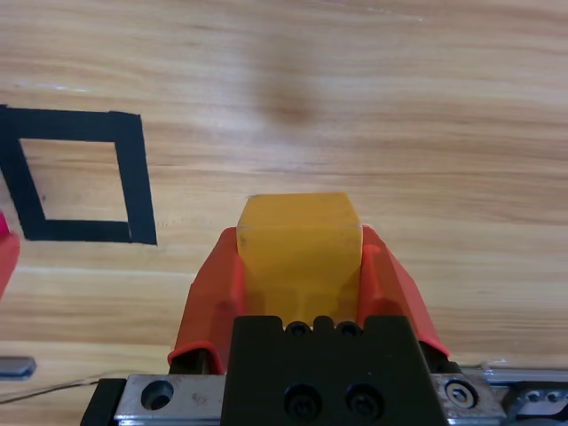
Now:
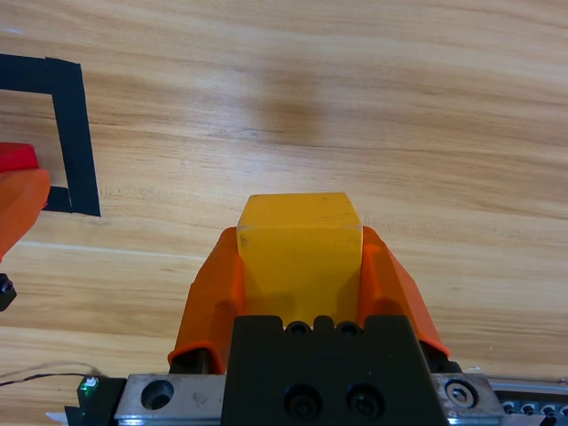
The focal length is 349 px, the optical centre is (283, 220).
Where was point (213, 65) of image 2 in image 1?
[262, 109]
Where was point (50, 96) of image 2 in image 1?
[112, 143]
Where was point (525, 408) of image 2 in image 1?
[550, 396]
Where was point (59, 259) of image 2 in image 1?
[120, 283]
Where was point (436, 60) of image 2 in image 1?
[467, 94]
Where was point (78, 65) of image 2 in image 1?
[138, 116]
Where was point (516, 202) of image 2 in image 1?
[542, 214]
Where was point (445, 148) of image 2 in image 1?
[475, 170]
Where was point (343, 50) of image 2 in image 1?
[381, 89]
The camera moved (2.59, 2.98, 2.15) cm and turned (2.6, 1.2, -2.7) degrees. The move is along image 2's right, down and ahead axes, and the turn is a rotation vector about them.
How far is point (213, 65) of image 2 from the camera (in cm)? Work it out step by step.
Match in image 1: (262, 109)
Lens distortion: small
Without the rotation = (262, 109) rotated by (-2.6, -1.2, 2.7) degrees = (260, 125)
Disparity in y = 125 - 65 = 60 px
Pixels from centre = 125 - 220 = -95 px
Depth = (focal length · move down - pixels from centre · move ahead) / disparity = (349 · 2.98 - (-95) · 2.15) / 60 = (1040.02 - (-204.25)) / 60 = 1244.27 / 60 = 20.7 cm
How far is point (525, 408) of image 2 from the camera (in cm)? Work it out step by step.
Match in image 1: (550, 396)
Lens distortion: small
Without the rotation = (550, 396) rotated by (-2.6, -1.2, 2.7) degrees = (536, 426)
Disparity in y = 426 - 408 = 18 px
Pixels from centre = 426 - 220 = 206 px
Depth = (focal length · move down - pixels from centre · move ahead) / disparity = (349 · 2.98 - 206 · 2.15) / 18 = (1040.02 - 442.9) / 18 = 597.12 / 18 = 33.2 cm
